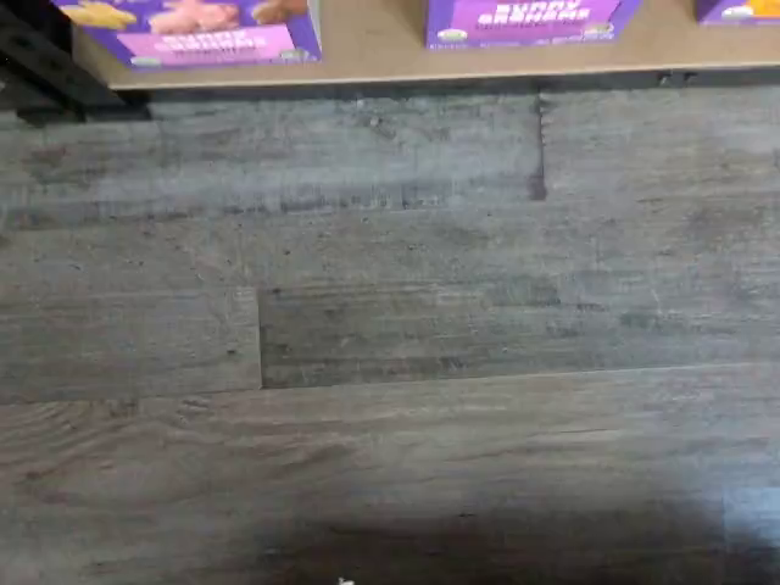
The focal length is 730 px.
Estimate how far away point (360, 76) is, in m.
0.542
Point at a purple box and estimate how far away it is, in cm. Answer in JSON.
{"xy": [148, 33], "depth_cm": 45.4}
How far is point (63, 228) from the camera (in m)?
0.608
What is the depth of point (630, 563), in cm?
59.2
